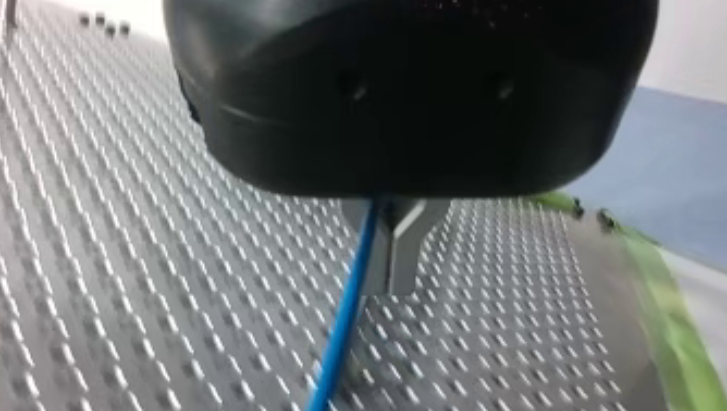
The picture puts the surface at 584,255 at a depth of 0.530 m.
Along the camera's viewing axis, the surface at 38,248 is 0.278 m out.
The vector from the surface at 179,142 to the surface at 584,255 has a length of 0.322 m.
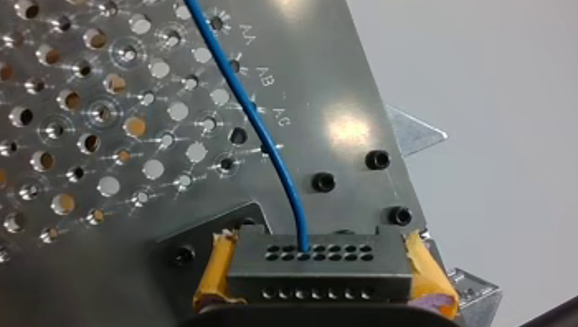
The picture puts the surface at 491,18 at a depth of 0.275 m.
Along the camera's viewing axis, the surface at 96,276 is 0.220 m out.
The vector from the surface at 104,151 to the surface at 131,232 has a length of 0.037 m.
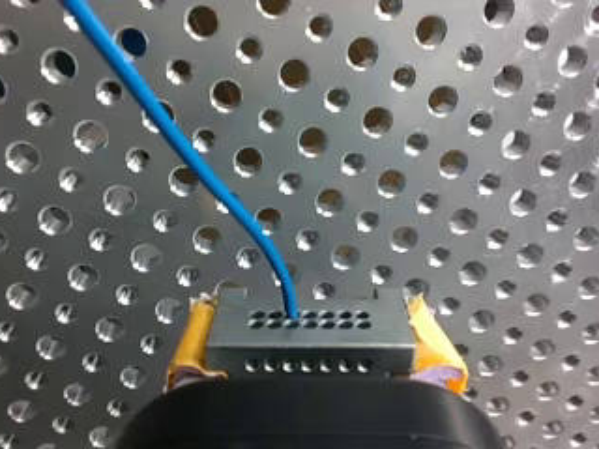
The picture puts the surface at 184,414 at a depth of 0.079 m.
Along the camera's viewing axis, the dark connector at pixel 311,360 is 0.108 m out.
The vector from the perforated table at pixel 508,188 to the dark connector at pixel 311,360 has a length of 0.106 m.
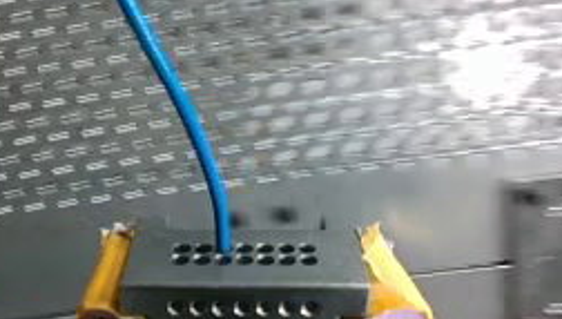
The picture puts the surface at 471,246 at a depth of 0.411 m.
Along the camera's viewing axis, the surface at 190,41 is 0.382 m out.
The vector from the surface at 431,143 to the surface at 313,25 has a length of 0.097 m.
